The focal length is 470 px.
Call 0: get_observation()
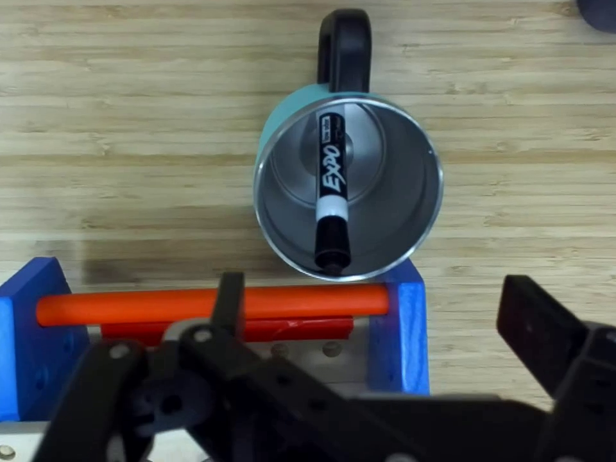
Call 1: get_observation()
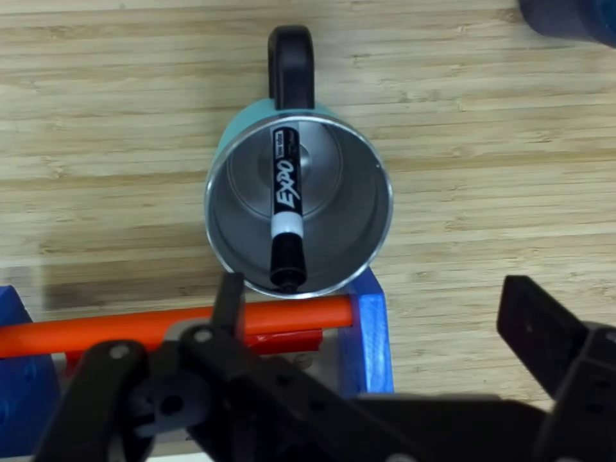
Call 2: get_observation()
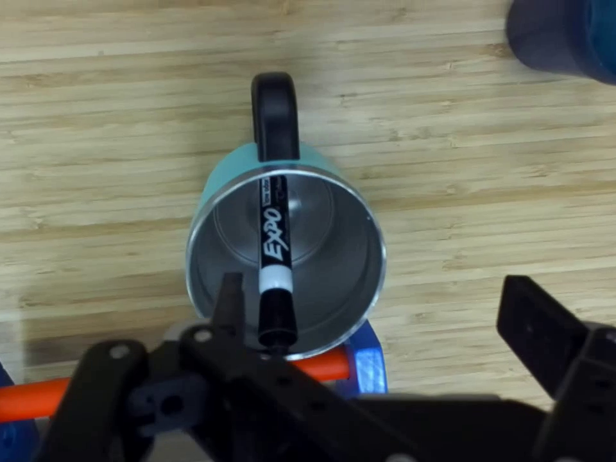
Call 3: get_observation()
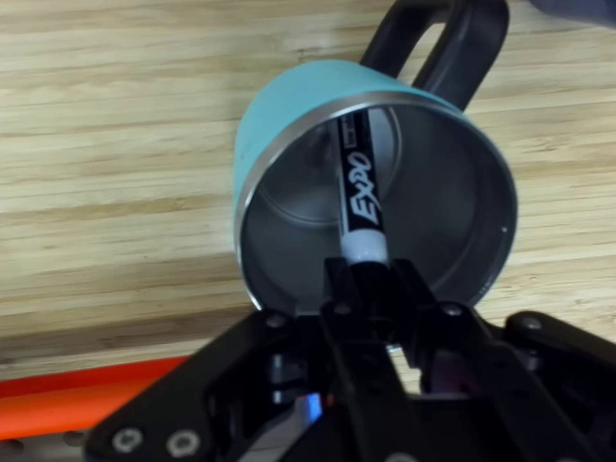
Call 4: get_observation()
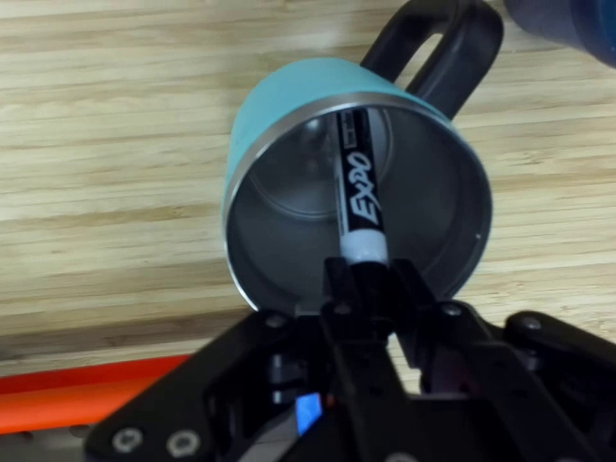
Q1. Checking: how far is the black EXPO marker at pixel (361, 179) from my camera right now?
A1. around 7.1 inches

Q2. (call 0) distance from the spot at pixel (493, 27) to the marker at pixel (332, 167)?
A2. around 5.9 inches

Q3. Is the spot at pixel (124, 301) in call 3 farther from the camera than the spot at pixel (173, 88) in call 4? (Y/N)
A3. Y

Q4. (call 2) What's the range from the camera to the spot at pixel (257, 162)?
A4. around 8.2 inches

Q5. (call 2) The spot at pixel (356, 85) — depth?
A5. around 11.6 inches

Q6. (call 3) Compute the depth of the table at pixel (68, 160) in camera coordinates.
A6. around 9.3 inches

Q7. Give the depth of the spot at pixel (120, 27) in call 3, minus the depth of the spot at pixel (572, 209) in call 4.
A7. -3.2 inches

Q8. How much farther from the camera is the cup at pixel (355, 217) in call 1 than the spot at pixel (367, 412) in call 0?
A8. 7.1 inches

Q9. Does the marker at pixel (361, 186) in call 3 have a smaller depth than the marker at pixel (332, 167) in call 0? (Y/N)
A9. Y

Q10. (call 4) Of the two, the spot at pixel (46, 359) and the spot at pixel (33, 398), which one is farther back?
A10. the spot at pixel (46, 359)

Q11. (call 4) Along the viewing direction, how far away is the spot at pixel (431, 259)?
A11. around 8.0 inches

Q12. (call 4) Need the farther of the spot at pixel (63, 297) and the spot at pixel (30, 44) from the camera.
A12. the spot at pixel (63, 297)

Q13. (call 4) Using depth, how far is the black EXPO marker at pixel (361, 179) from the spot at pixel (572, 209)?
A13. around 7.1 inches

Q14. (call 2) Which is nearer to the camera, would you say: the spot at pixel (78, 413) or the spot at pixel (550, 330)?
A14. the spot at pixel (78, 413)

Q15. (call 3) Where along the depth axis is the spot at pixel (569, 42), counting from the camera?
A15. around 9.7 inches

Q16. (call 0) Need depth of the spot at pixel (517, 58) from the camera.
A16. around 12.3 inches

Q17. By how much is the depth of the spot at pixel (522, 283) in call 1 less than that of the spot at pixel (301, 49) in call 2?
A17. 5.3 inches

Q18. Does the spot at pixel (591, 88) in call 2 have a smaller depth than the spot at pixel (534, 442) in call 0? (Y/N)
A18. N

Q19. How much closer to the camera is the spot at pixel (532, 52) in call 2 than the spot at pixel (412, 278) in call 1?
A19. 3.5 inches

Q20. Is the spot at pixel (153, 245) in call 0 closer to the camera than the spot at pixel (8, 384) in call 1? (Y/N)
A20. N

